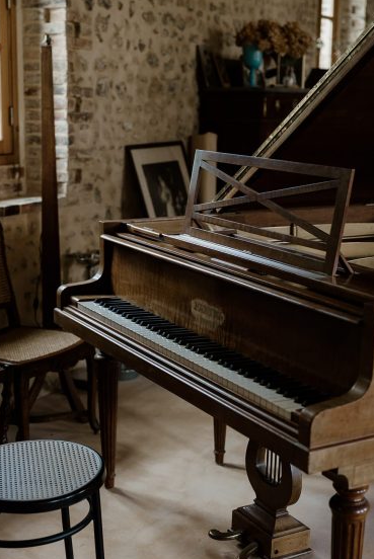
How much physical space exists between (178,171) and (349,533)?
12.1 feet

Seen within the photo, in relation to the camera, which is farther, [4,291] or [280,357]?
[4,291]

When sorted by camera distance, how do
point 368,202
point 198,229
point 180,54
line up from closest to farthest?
point 198,229 → point 368,202 → point 180,54

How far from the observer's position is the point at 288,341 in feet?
8.05

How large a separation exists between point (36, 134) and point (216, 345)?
251cm

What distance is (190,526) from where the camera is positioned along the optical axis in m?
3.30

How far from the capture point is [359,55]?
8.93 feet

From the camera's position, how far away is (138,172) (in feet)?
17.4

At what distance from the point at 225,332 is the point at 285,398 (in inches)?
18.3

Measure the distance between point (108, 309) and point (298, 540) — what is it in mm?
1097

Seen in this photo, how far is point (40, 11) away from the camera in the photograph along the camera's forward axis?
15.3ft

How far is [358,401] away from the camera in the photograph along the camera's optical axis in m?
2.12

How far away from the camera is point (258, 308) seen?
8.40ft

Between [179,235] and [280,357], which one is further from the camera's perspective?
[179,235]

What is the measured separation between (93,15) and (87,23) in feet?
0.25

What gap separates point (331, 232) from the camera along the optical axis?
7.81ft

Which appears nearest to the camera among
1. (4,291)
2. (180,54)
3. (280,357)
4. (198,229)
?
(280,357)

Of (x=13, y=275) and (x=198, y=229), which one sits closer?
(x=198, y=229)

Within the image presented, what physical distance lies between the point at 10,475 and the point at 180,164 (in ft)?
11.4

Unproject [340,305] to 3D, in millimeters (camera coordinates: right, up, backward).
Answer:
(411, -69, -2275)

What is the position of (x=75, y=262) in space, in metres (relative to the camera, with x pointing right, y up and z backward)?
(-0.66, 0.10, -4.98)

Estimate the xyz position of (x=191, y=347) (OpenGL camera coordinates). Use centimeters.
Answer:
(1, -22, -273)

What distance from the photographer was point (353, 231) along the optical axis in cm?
352
